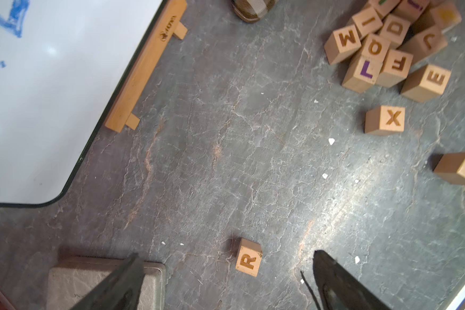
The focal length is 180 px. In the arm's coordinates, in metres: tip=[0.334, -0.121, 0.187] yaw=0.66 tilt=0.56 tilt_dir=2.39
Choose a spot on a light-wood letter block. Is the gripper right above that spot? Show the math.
Light-wood letter block: at (250, 249)
Spot straight below the gripper: (240, 204)
Error right in the picture ≈ 0.013 m
Error up in the picture ≈ -0.050 m
Picture right, in the arm's axes = (cos(yaw), sin(yaw)) = (cos(0.66), sin(0.66)) = (0.790, 0.613)
Picture up, in the arm's axes = (-sin(yaw), cos(yaw)) = (-0.613, 0.790)
Move = error right · picture right + error up · picture up = 0.013 · (0.790, 0.613) + (-0.050) · (-0.613, 0.790) = (0.041, -0.032) m
Target = tip + move = (0.334, -0.121) + (0.041, -0.032) = (0.375, -0.153) m
Length of the move = √(0.041² + (-0.032)²) = 0.052 m
Lined up (within 0.02 m)? 0.052 ≥ 0.02, so no
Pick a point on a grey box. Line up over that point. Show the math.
Grey box: at (76, 276)
Spot straight below the gripper: (240, 204)
Error right in the picture ≈ -0.231 m
Error up in the picture ≈ -0.089 m
Picture right, in the arm's axes = (cos(yaw), sin(yaw)) = (cos(0.66), sin(0.66)) = (0.790, 0.613)
Picture up, in the arm's axes = (-sin(yaw), cos(yaw)) = (-0.613, 0.790)
Move = error right · picture right + error up · picture up = -0.231 · (0.790, 0.613) + (-0.089) · (-0.613, 0.790) = (-0.128, -0.212) m
Target = tip + move = (0.334, -0.121) + (-0.128, -0.212) = (0.206, -0.333) m
Length of the move = √((-0.128)² + (-0.212)²) = 0.248 m
Lined up already (within 0.02 m)? 0.248 ≥ 0.02, so no
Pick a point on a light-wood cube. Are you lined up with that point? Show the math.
Light-wood cube: at (426, 82)
Spot straight below the gripper: (240, 204)
Error right in the picture ≈ 0.245 m
Error up in the picture ≈ 0.152 m
Picture right, in the arm's axes = (cos(yaw), sin(yaw)) = (cos(0.66), sin(0.66)) = (0.790, 0.613)
Picture up, in the arm's axes = (-sin(yaw), cos(yaw)) = (-0.613, 0.790)
Move = error right · picture right + error up · picture up = 0.245 · (0.790, 0.613) + 0.152 · (-0.613, 0.790) = (0.100, 0.270) m
Target = tip + move = (0.334, -0.121) + (0.100, 0.270) = (0.434, 0.149) m
Length of the move = √(0.100² + 0.270²) = 0.288 m
Lined up (within 0.02 m)? 0.288 ≥ 0.02, so no
